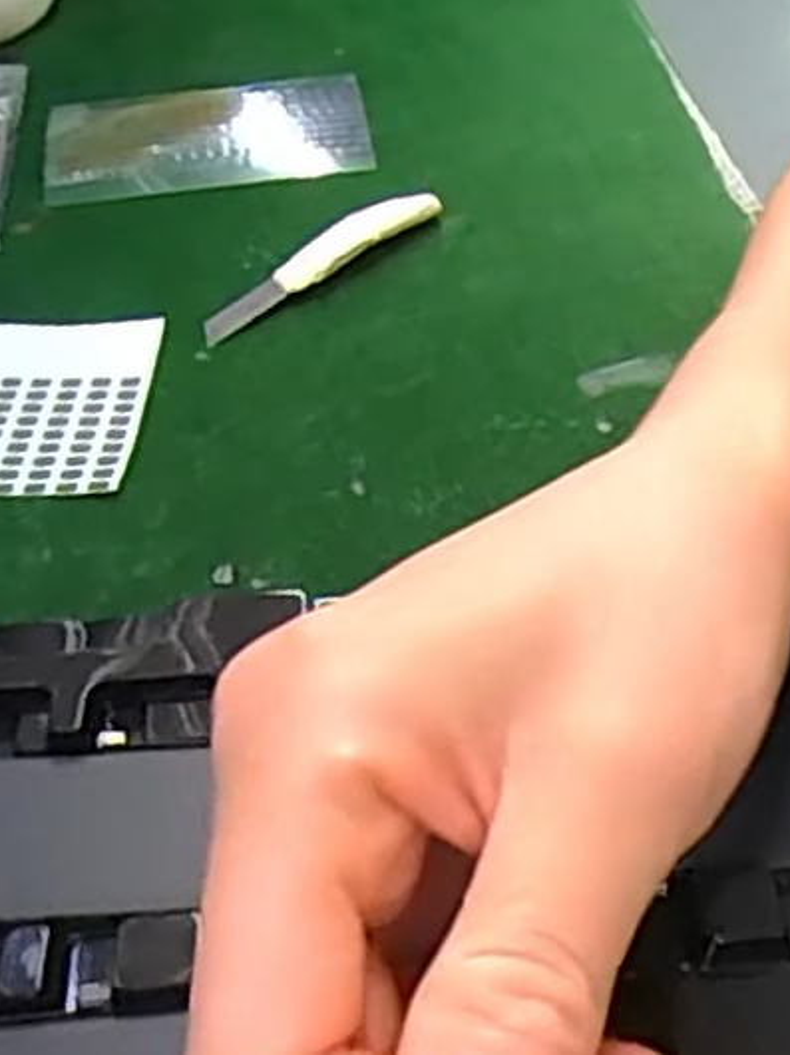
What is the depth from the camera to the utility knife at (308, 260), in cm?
38.9
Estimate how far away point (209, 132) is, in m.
0.447
